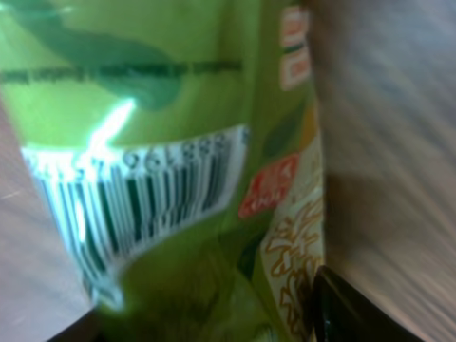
Describe the move, relative to the hand, that would put the fingertips at the packet seen at column 157, row 93.
Options: 1.3 cm left, 6.1 cm down and 1.8 cm back | 1.3 cm left, 6.1 cm up and 1.8 cm back
Answer: 1.3 cm left, 6.1 cm up and 1.8 cm back
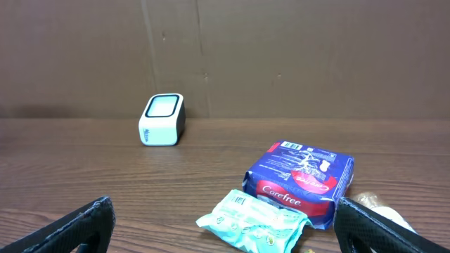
Describe the move, relative to the hand, that would put the fingertips at the wipes packet seen at column 260, row 228.
Options: 4.4 cm right, 15.2 cm down and 12.4 cm forward | 4.4 cm left, 15.2 cm up and 12.4 cm forward | 4.4 cm left, 15.2 cm down and 12.4 cm forward | 4.4 cm right, 15.2 cm up and 12.4 cm forward
Answer: 4.4 cm right, 15.2 cm down and 12.4 cm forward
